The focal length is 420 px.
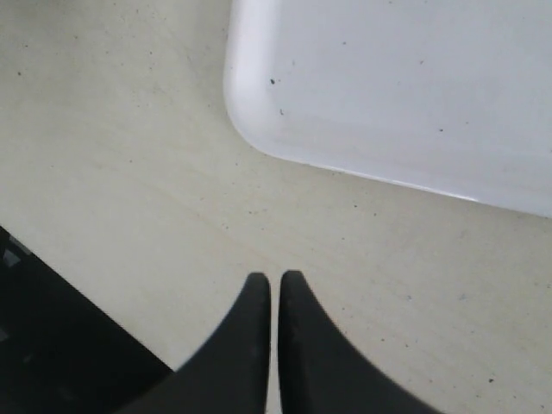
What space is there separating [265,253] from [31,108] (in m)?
0.163

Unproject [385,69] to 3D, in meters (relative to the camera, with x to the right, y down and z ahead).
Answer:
(0.045, -0.048, 0.172)

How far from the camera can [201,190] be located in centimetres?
21.3

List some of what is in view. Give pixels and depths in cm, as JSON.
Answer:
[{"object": "tray", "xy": [388, 85], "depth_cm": 17.2}]

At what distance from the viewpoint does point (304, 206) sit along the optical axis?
19.4cm

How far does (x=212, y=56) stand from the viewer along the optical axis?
0.660 ft

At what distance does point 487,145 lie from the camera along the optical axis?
0.531 ft

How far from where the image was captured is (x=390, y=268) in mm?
183

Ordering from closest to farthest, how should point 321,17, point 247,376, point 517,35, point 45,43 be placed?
point 247,376
point 517,35
point 321,17
point 45,43

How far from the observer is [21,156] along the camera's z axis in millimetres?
256

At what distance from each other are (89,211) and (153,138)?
0.062 metres

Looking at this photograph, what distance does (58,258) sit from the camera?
0.841 ft

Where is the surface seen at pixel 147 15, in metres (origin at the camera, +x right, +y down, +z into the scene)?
(-0.063, -0.086, 0.212)

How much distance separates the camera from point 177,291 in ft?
0.743

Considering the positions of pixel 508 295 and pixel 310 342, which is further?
pixel 508 295

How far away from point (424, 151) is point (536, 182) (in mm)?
40

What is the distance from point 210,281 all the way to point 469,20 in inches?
6.44

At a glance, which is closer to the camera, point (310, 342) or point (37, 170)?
point (310, 342)
